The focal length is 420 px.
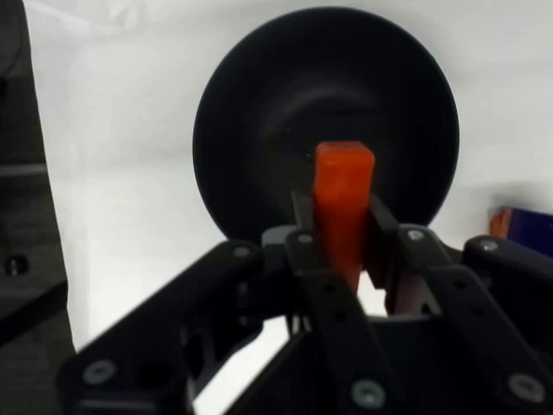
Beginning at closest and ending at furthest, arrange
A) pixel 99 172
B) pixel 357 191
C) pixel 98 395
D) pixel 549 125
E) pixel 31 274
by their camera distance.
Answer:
pixel 98 395 < pixel 357 191 < pixel 549 125 < pixel 99 172 < pixel 31 274

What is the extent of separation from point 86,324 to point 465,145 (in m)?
0.410

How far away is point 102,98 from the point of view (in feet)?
1.455

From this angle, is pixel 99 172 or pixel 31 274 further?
pixel 31 274

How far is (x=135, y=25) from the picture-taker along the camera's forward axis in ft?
1.416

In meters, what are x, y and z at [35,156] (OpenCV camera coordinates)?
(-0.738, -0.156, 1.292)

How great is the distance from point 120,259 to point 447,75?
13.95 inches

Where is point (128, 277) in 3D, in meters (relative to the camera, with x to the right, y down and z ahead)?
(-0.152, 0.072, 0.433)

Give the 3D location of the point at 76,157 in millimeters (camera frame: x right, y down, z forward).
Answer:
(-214, -54, 453)

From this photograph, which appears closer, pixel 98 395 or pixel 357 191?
pixel 98 395

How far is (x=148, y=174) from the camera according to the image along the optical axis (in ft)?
1.403

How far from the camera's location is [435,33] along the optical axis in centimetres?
35.8

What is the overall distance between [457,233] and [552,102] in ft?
0.405

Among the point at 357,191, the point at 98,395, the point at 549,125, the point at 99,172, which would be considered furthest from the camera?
the point at 99,172

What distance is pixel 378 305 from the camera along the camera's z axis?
0.358 meters

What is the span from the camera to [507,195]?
33.7 cm

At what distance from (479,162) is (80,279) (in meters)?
0.405

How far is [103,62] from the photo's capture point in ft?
1.451

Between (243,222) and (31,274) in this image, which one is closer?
(243,222)

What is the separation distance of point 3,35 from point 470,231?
4.966ft

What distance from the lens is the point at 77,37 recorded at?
17.77 inches

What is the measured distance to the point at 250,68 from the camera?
1.017ft

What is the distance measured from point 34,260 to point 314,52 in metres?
1.360
